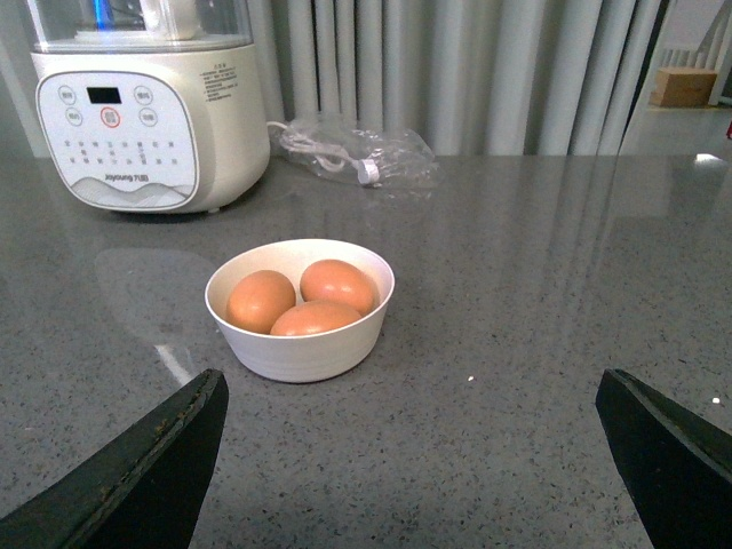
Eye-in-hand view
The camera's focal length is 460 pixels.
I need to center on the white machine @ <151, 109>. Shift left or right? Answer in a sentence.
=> The lateral correction needed for the white machine @ <151, 109> is to the left.
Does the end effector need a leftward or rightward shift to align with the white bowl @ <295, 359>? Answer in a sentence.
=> The white bowl @ <295, 359> lies to the gripper's left.
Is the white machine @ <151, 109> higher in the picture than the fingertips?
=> Yes.
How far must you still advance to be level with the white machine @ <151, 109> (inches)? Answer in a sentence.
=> The approach-axis offset between the TCP and the white machine @ <151, 109> is 13.7in.
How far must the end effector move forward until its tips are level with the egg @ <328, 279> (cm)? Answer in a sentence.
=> The forward distance from the fingertips along the gripper's axis to the egg @ <328, 279> is 18.2cm.
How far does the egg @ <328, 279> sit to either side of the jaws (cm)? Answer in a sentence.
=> To line the gripper up with the egg @ <328, 279>, it needs to move 3.3cm left.
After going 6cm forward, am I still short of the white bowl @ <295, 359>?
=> Yes.
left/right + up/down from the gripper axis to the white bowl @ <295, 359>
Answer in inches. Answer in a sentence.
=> In the gripper frame, pointing the fingers straight at the white bowl @ <295, 359> calls for a shift of 1.9in left and 3.6in down.
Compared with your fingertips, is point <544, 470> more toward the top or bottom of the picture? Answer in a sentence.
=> Point <544, 470> is closer to the bottom edge than the fingertips.
